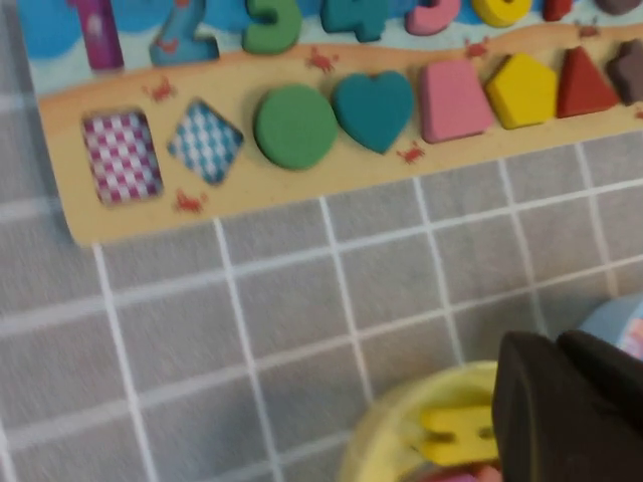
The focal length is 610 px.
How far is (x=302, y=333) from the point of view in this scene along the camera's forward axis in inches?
10.48

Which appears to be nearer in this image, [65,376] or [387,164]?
[65,376]

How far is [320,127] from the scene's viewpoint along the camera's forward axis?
0.841ft

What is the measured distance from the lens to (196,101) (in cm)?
25.4

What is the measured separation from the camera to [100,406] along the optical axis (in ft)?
0.795

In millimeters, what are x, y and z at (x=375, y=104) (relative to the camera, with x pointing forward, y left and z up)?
(265, -22, 62)

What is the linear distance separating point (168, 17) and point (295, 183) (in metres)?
0.087

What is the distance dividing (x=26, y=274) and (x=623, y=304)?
0.262 metres

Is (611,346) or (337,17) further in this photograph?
(337,17)

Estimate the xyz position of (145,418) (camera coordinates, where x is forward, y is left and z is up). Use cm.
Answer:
(24.6, 7.1, -6.8)

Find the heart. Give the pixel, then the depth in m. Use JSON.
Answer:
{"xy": [374, 109], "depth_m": 0.265}

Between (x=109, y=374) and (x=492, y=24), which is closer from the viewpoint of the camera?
(x=109, y=374)

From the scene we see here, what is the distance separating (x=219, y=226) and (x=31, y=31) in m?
0.106

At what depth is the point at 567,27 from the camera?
1.044 ft

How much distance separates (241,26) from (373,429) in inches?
6.95

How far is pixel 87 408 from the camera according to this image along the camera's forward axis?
0.791 feet

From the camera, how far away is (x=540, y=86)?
0.299 metres

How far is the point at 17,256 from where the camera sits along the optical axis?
240 mm
